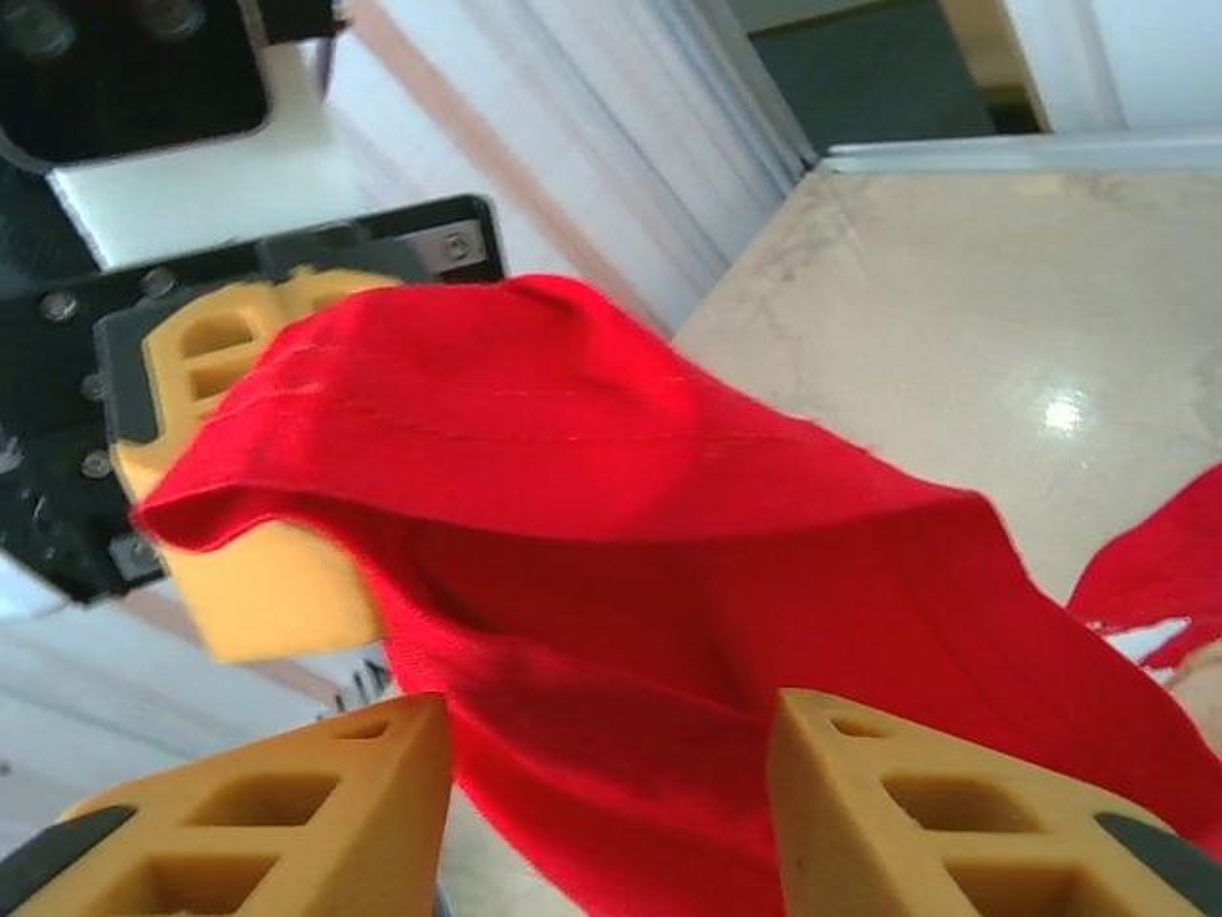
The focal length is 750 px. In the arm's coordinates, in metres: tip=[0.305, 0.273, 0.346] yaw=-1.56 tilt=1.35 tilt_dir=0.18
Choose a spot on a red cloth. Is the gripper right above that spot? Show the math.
Red cloth: at (613, 486)
Spot straight below the gripper: (612, 725)
Gap right in the image ≈ 0.019 m
Gap up in the image ≈ 0.011 m
Image right, in the arm's axes = (cos(yaw), sin(yaw)) = (cos(-1.56), sin(-1.56)) = (0.011, -1.000)
Image up, in the arm's axes = (-sin(yaw), cos(yaw)) = (1.000, 0.011)
Move = gap right × image right + gap up × image up = 0.019 × (0.011, -1.000) + 0.011 × (1.000, 0.011) = (0.011, -0.019) m
Target = tip + move = (0.305, 0.273) + (0.011, -0.019) = (0.316, 0.254) m
Length of the move = √(0.011² + (-0.019)²) = 0.022 m
Lined up (within 0.02 m)? 0.022 ≥ 0.02, so no
